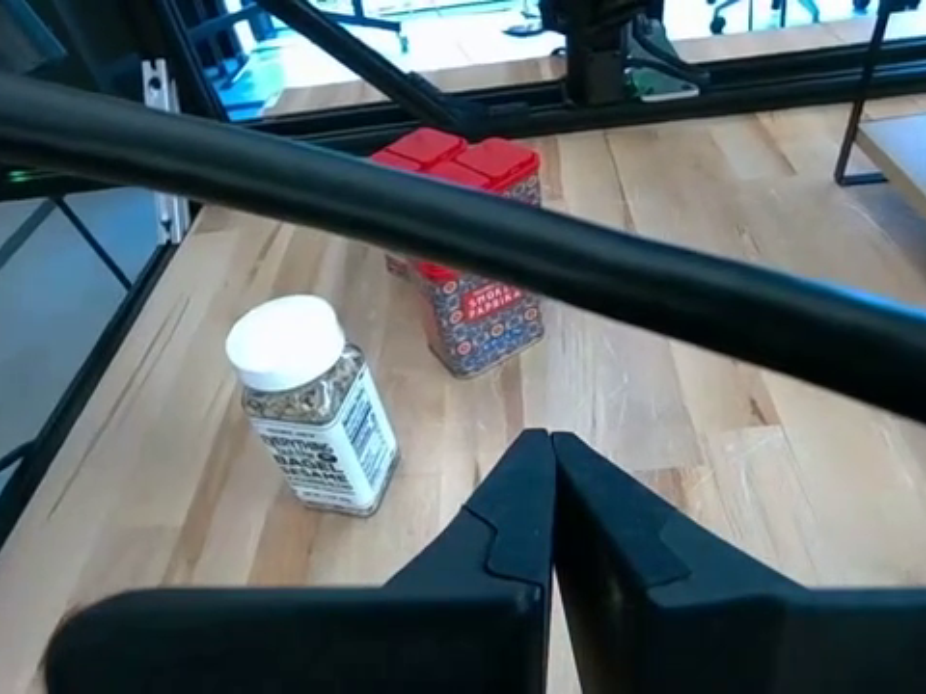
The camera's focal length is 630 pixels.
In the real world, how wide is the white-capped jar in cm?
5.4
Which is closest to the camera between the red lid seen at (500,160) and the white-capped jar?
white-capped jar
